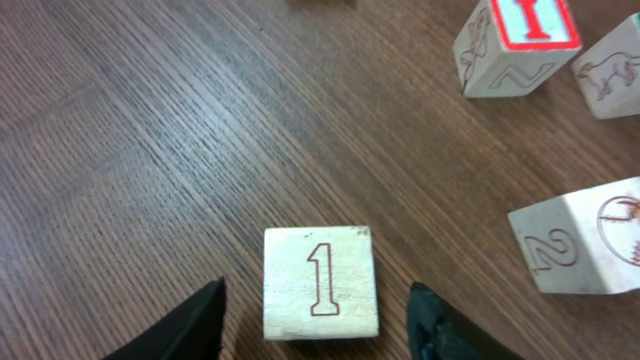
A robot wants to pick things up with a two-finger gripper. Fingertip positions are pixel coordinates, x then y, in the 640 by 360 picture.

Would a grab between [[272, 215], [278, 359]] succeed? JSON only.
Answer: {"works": true}

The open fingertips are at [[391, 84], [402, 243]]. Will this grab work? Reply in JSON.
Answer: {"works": false, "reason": "misses"}

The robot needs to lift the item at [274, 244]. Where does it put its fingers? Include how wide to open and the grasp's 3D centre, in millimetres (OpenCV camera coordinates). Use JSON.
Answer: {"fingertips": [[237, 283], [394, 279]], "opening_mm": 53, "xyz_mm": [0, 34, 108]}

